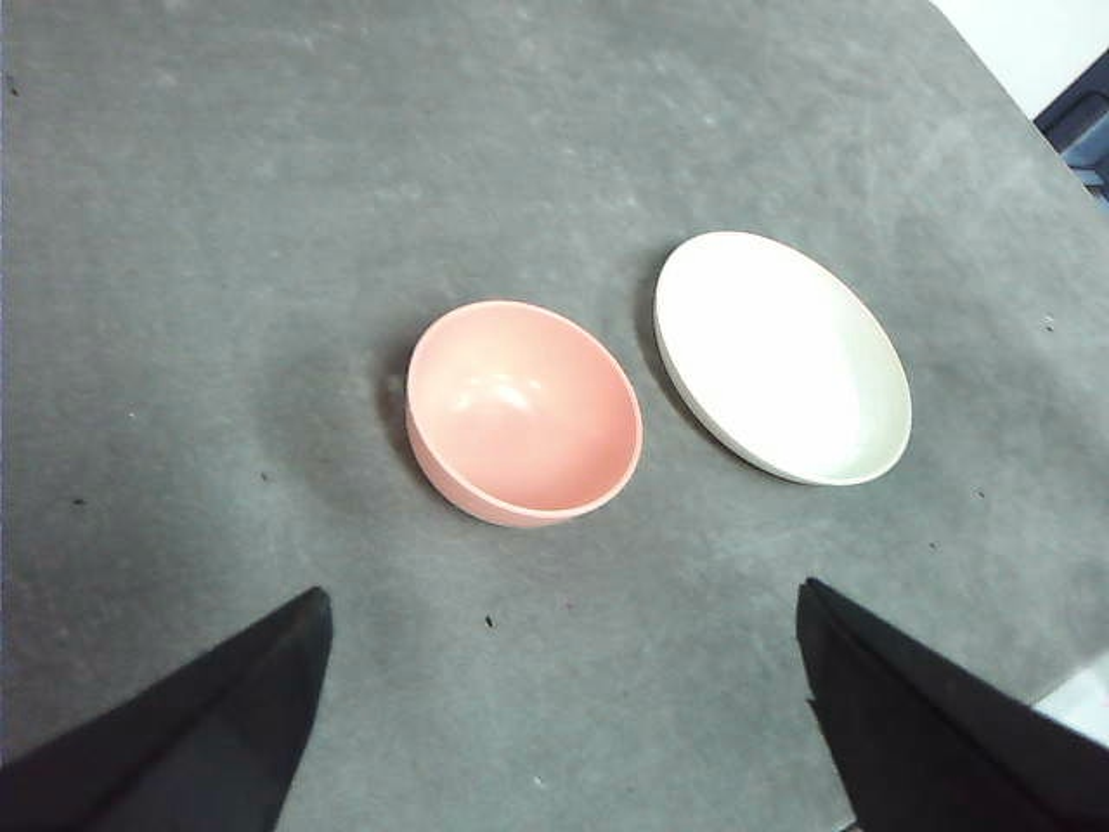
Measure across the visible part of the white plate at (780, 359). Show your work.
Actual span ≈ 20.0 cm
Opposite edges: (672, 252), (888, 468)
Span in pixels = √((888 - 672)² + (468 - 252)²) = 305 px
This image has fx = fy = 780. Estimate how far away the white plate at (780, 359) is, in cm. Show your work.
Depth = focal length × actual span / span in pixels = 780 × 20.0 / 305 = 51.1 cm
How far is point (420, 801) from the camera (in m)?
0.323
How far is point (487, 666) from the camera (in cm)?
36.2
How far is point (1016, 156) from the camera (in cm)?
91.3
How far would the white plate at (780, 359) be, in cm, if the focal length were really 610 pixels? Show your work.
Depth = focal length × actual span / span in pixels = 610 × 20.0 / 305 = 40.0 cm
